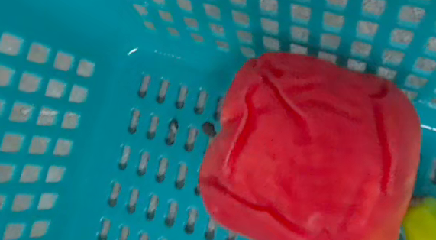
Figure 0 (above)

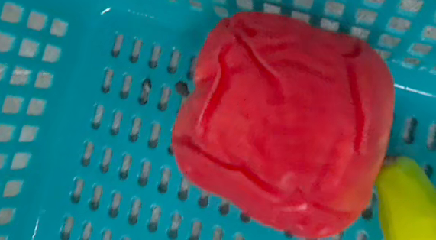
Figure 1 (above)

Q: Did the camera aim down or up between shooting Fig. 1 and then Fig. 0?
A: up
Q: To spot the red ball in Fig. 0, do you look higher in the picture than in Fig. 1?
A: no
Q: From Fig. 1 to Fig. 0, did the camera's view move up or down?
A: up
